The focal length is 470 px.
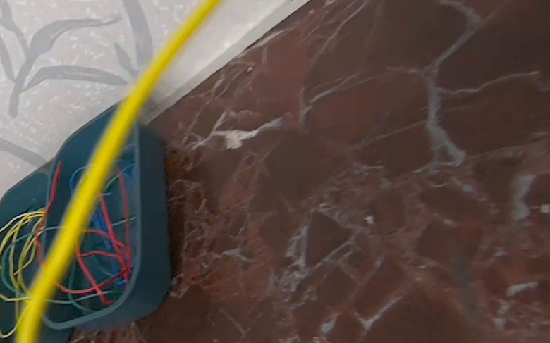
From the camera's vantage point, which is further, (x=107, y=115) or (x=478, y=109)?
(x=107, y=115)

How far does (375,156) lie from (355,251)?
0.076 meters

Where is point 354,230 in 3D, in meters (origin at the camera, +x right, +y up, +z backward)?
(0.056, -0.044, -0.428)

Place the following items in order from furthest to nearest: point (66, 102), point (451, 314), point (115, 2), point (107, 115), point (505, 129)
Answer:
point (66, 102) > point (107, 115) > point (115, 2) > point (505, 129) > point (451, 314)

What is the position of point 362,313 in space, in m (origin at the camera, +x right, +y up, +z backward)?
(0.057, -0.099, -0.400)

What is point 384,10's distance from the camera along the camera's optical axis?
1.613 ft

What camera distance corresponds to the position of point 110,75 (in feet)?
1.958

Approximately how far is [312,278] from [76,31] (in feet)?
1.208

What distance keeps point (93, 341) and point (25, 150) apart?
0.302 metres

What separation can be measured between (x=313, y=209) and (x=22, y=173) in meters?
0.489

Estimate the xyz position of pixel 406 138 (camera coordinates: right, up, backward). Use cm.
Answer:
(9.4, 2.5, -43.7)

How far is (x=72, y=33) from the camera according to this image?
1.750ft

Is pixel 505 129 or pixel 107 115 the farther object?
pixel 107 115

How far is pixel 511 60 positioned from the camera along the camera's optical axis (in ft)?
1.381

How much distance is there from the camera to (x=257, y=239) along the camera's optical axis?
47.0 cm

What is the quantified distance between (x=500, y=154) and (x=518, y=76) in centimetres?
5.6

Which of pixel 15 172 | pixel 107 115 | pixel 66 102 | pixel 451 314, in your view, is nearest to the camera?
pixel 451 314

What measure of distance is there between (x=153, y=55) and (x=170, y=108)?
0.068 meters

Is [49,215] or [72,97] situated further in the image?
[72,97]

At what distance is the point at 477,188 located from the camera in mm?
397

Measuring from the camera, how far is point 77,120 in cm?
64.0

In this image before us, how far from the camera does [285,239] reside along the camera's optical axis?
1.490 ft

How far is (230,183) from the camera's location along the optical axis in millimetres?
511
